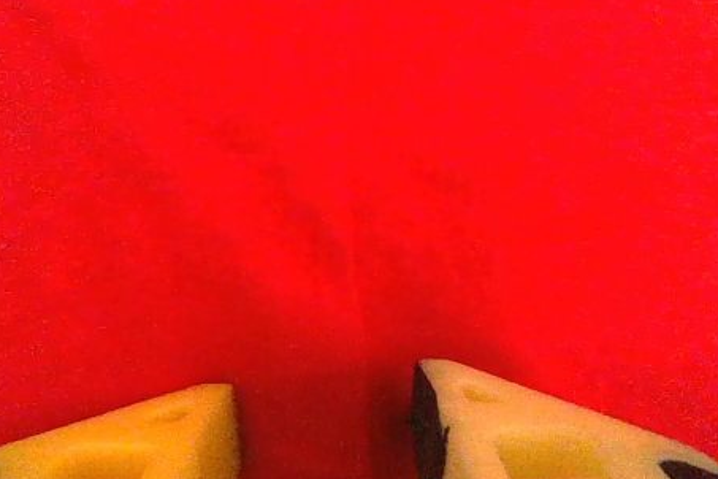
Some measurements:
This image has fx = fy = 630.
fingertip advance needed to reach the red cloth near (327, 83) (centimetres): 2.0
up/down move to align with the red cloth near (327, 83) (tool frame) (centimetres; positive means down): -4.2
